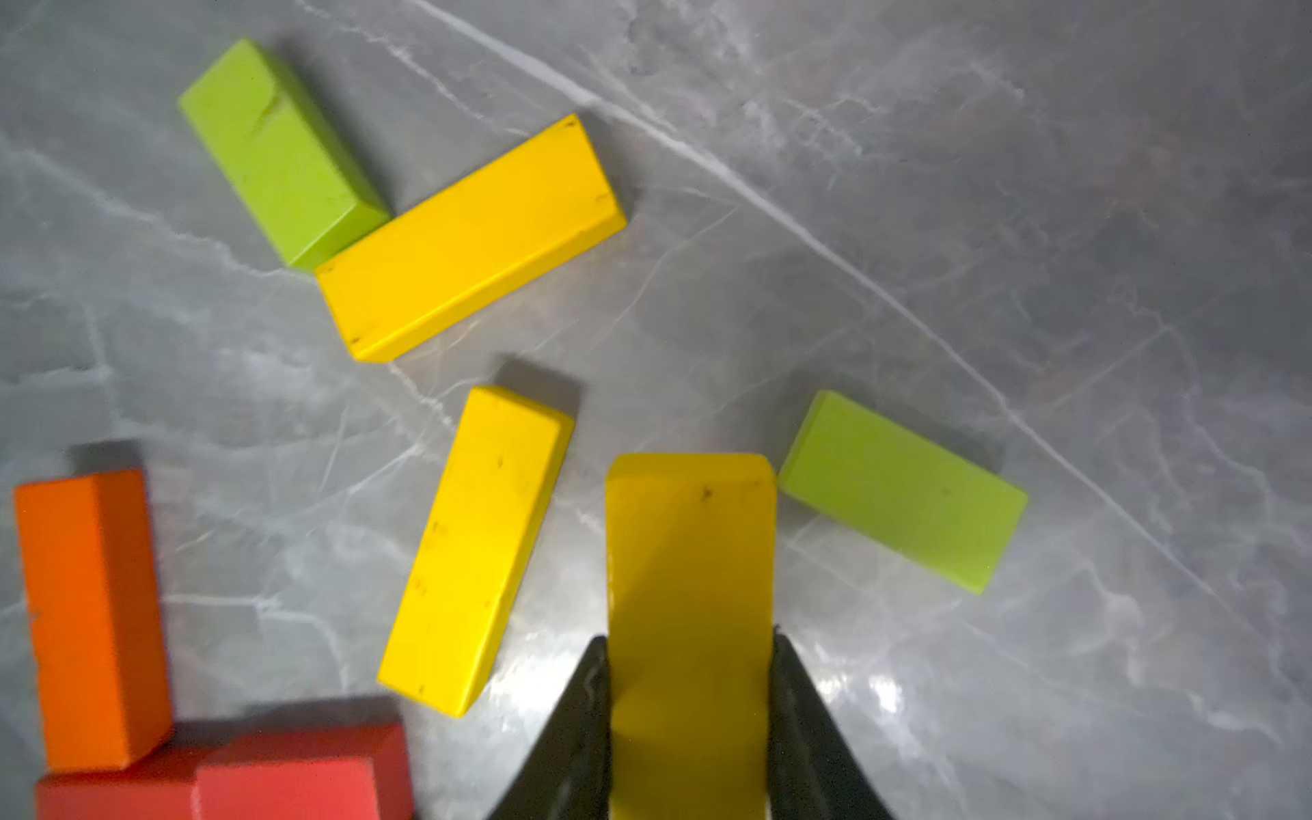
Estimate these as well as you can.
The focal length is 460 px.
[request] Planning a pinch grasp on the tilted yellow bar at pixel (476, 548): how wide is it?
[reply] about 0.032 m
[request] From this photo, how wide is the lime bar at pixel (903, 490)?
[reply] about 0.030 m
[request] Estimate how far from the lens the lime bar at pixel (903, 490) is.
[reply] about 0.128 m
[request] Along its longest axis, how long is the tilted yellow bar at pixel (476, 548)?
[reply] about 0.093 m
[request] Which is farther away in this picture, the tilted yellow bar at pixel (476, 548) or the dark yellow bar at pixel (691, 555)?
[reply] the tilted yellow bar
[request] Compute the real length of the lime bar at pixel (903, 490).
[reply] about 0.062 m
